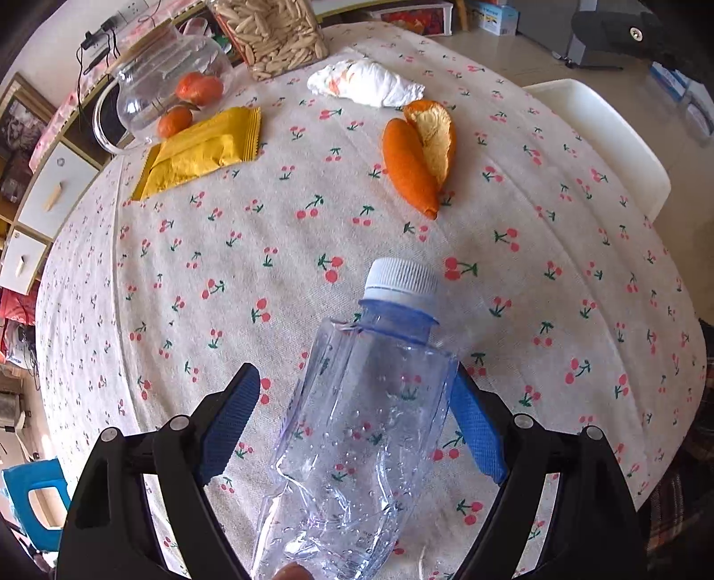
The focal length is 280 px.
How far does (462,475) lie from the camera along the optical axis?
108mm

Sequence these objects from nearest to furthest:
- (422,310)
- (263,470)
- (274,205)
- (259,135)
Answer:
(422,310)
(263,470)
(274,205)
(259,135)

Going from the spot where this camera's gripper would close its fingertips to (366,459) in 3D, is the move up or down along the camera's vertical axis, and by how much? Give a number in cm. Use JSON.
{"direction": "down", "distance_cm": 4.4}

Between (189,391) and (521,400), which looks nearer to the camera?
(521,400)

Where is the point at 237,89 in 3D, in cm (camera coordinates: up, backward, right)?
(22.3, -21.6, -12.4)

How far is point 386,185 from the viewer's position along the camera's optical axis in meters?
0.154

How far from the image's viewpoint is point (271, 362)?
0.462ft

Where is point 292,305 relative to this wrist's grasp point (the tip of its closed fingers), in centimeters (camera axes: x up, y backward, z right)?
(2.9, -1.5, -3.1)

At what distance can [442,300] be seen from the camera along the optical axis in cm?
13.1

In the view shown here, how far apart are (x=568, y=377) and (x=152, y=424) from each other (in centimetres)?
26.3

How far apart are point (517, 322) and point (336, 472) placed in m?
0.118

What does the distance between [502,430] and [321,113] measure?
226 mm

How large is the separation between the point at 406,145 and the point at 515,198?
7.2 centimetres

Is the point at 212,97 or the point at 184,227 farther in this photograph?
the point at 212,97

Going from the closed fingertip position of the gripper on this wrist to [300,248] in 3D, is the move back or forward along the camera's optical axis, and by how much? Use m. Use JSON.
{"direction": "forward", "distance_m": 0.023}

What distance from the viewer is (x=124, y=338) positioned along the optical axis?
162 mm

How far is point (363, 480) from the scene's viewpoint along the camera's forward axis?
4.44 inches

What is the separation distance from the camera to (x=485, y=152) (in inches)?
5.75

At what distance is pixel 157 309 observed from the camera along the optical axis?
165 mm

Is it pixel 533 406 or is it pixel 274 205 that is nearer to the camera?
pixel 533 406

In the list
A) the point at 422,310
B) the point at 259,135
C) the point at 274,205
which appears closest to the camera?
the point at 422,310

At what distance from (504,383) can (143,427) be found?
23.6 cm

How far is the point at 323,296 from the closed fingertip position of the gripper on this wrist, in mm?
39

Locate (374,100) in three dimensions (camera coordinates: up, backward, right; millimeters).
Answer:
(139, -161, 16)

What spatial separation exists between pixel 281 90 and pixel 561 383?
0.311 meters

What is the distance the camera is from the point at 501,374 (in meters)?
0.117

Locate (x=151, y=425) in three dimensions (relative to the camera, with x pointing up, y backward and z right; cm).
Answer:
(-9.3, -14.1, -14.3)
